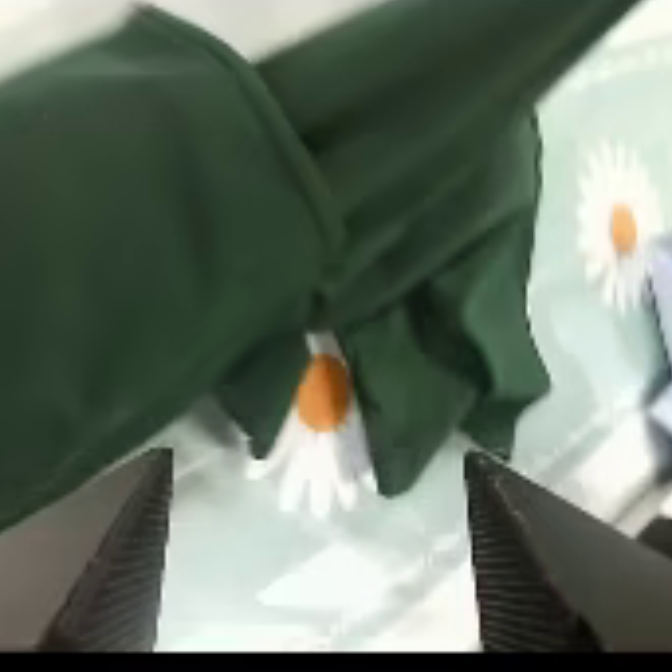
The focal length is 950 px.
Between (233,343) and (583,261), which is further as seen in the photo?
(583,261)

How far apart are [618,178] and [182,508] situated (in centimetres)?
41.5

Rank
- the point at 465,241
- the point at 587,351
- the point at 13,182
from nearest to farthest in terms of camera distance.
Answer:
1. the point at 13,182
2. the point at 465,241
3. the point at 587,351

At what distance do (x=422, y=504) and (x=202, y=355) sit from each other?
204 millimetres

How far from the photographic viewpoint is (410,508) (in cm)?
49.8

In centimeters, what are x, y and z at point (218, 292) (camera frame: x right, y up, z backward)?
(-4.2, 1.5, -33.3)

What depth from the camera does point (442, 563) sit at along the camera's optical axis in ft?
1.685

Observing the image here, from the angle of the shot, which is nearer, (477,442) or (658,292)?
(477,442)

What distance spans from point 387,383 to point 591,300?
0.701 ft

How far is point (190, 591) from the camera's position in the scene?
39.9cm

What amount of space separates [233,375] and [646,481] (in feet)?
1.279

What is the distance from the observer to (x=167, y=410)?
1.178 ft

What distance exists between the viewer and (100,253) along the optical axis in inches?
12.38

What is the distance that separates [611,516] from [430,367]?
0.219 m

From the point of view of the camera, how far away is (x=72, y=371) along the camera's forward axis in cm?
31.4

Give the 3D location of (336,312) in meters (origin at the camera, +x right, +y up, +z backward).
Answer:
(0.000, 0.011, -0.449)

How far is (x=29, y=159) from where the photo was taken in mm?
309

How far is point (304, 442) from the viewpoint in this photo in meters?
0.449

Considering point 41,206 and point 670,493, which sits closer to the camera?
point 41,206

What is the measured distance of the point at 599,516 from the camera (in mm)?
625

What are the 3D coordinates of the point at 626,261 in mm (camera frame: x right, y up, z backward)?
(204, 52, -663)

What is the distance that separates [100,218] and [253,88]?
7.0 centimetres

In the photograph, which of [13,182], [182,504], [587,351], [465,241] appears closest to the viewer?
[13,182]
